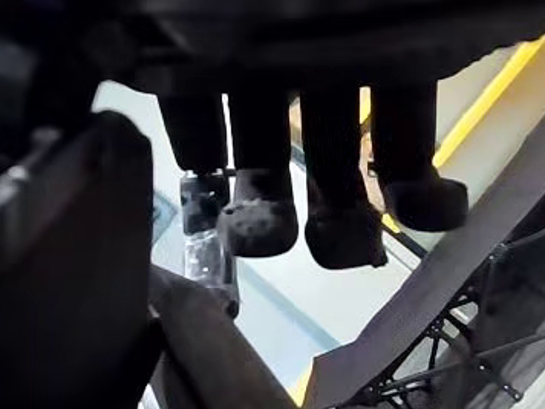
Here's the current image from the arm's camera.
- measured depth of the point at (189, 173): 5 inches
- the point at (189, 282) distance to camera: 4 inches
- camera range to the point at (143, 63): 3 inches
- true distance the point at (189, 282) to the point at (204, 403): 1 inch
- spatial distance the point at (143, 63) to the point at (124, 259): 1 inch
